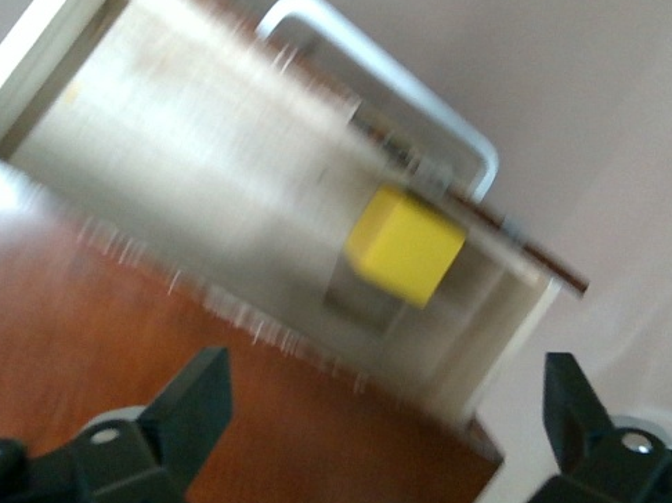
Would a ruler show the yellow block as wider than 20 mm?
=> yes
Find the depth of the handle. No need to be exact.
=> 280 mm
